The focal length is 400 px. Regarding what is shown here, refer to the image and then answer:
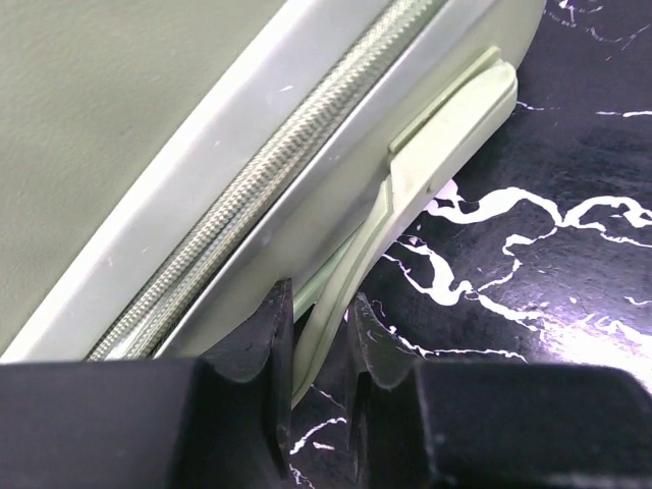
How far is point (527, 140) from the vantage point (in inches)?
7.41

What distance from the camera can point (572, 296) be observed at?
0.548 feet

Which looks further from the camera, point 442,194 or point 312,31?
point 442,194

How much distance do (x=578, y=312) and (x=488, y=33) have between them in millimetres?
118

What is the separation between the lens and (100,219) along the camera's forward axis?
86 mm

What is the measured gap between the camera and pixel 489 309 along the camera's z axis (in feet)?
0.587

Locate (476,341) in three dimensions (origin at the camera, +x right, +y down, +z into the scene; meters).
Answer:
(0.067, 0.042, 0.178)

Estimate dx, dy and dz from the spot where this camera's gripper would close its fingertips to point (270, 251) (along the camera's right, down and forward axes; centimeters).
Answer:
(-1.6, -1.8, -2.4)

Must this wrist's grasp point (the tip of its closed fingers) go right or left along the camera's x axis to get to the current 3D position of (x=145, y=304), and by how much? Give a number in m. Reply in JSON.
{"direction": "left", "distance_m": 0.045}

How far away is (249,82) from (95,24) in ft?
0.093

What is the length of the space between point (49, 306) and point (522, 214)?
18.1 centimetres

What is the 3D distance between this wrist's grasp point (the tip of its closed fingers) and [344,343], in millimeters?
62

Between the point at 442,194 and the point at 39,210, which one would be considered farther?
the point at 442,194

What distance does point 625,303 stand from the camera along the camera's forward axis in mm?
159

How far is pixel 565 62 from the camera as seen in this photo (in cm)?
18.8

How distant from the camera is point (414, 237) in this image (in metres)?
0.200

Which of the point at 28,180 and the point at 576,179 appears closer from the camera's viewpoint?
the point at 28,180

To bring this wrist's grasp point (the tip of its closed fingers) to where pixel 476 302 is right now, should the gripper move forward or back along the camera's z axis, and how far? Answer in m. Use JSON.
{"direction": "forward", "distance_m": 0.033}

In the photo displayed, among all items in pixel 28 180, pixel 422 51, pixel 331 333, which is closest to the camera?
pixel 28 180

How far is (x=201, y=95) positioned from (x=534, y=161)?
0.161 metres

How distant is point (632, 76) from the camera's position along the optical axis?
176 mm

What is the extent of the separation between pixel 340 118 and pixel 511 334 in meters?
0.128

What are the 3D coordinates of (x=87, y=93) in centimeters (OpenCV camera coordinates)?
(-4.4, -2.9, 7.2)

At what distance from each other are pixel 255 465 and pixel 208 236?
0.054 metres

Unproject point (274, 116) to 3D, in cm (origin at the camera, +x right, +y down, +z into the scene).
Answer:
(-1.2, -3.0, 9.1)

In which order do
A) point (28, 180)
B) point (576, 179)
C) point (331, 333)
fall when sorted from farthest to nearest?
point (576, 179) > point (331, 333) > point (28, 180)

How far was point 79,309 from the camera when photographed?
0.093 m
